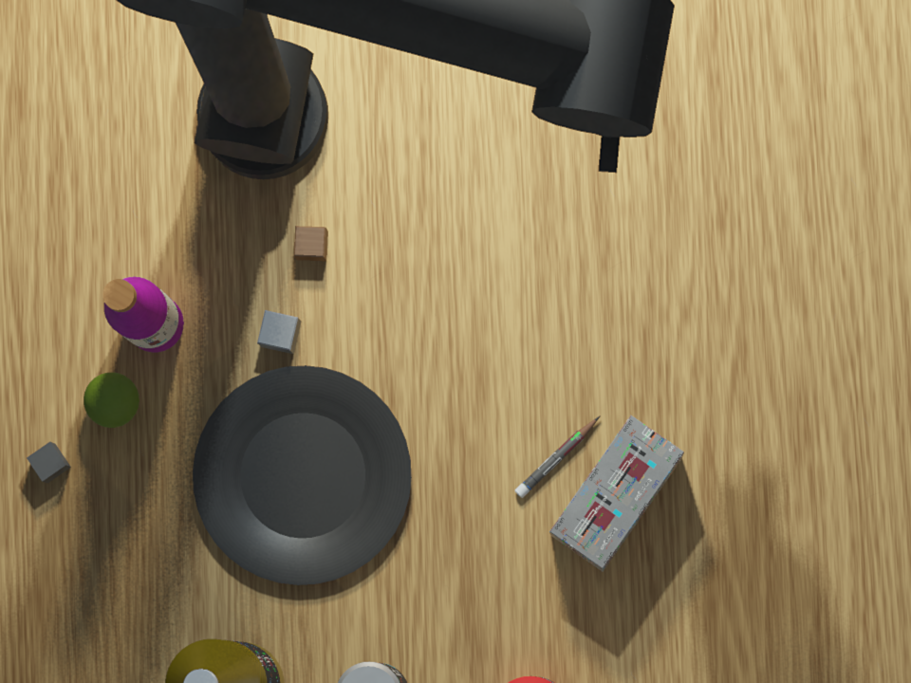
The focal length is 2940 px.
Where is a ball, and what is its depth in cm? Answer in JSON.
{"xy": [111, 399], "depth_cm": 297.7}
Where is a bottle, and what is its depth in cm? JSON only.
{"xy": [142, 313], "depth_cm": 286.9}
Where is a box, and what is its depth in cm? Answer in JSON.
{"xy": [617, 493], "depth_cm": 291.7}
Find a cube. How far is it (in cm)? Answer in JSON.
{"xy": [279, 332], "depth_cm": 299.8}
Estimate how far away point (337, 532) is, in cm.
300.1
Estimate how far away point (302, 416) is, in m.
3.018
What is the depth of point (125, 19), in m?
3.080
